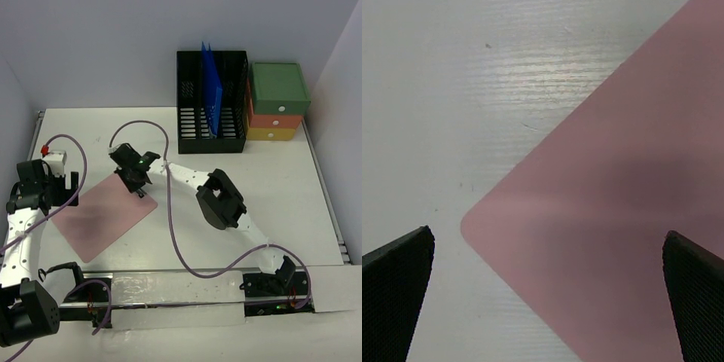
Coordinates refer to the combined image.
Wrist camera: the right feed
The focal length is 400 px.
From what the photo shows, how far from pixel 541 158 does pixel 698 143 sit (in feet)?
0.327

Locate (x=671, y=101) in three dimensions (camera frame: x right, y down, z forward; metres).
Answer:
(0.080, -0.049, 0.246)

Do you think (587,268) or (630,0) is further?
(587,268)

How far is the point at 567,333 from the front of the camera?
276mm

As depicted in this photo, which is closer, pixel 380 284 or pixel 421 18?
pixel 380 284

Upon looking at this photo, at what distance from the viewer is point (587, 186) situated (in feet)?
0.855

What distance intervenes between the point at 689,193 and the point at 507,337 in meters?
0.160

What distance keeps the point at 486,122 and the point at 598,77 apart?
0.077 metres

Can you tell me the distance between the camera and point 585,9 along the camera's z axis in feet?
0.810

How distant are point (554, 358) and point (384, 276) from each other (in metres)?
0.203

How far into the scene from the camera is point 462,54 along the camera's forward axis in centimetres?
26.2

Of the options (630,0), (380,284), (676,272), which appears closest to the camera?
(380,284)

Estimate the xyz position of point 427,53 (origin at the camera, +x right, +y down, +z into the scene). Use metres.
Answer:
(-0.075, -0.083, 0.265)

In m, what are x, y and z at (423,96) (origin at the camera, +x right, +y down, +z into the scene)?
(-0.079, -0.056, 0.269)

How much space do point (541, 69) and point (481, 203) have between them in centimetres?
9.6

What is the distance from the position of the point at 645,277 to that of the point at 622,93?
0.121 meters

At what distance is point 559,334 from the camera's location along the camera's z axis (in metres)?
0.277

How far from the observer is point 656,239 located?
25.8 cm

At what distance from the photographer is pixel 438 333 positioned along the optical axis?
291 millimetres

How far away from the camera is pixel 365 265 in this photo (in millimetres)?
106

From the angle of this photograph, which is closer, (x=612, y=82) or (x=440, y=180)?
(x=612, y=82)

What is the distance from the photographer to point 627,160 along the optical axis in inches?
10.03

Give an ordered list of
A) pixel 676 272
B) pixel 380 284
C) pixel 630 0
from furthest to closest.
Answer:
pixel 630 0, pixel 676 272, pixel 380 284
